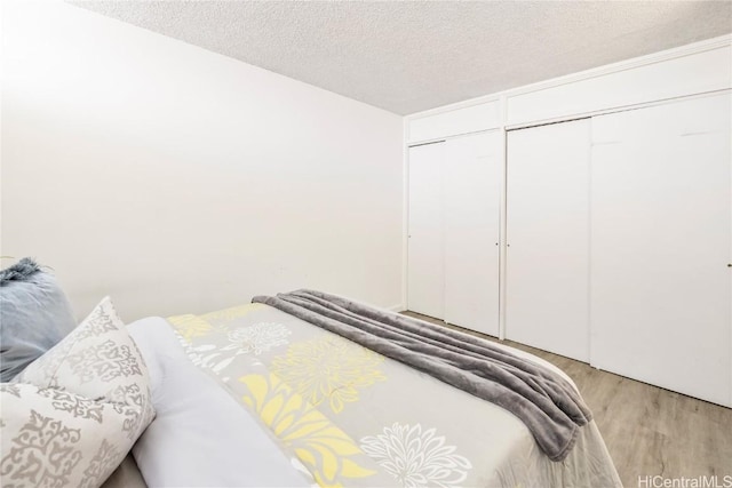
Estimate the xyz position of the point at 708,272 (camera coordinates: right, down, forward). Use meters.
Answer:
(2.33, 0.19, 2.26)

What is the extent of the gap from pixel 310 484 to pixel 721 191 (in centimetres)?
301

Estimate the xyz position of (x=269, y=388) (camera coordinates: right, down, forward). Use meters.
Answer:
(-0.33, 0.49, 1.13)

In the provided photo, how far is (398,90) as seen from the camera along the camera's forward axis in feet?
10.5

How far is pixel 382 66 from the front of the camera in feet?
8.81

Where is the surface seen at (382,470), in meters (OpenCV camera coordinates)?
(0.04, 0.56, 0.81)

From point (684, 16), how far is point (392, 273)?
3115 millimetres

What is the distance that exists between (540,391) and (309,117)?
2.86 metres

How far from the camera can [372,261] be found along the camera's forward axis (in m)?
3.79

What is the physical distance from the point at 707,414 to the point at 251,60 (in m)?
4.04

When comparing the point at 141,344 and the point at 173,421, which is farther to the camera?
the point at 141,344

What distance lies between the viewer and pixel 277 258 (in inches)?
117

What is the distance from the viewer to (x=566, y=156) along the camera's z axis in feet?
9.37

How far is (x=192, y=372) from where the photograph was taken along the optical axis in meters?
1.16

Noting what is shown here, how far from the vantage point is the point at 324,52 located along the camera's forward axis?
248 centimetres

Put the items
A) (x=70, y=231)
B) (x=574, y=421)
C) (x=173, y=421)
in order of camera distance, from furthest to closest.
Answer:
(x=70, y=231)
(x=574, y=421)
(x=173, y=421)

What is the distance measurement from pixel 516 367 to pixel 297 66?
2683mm

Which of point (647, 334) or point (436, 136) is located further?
point (436, 136)

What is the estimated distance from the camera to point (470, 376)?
1.21 m

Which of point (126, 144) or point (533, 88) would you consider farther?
point (533, 88)

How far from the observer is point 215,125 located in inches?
101

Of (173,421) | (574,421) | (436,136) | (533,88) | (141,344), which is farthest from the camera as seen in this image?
(436,136)

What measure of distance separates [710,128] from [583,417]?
2338 millimetres
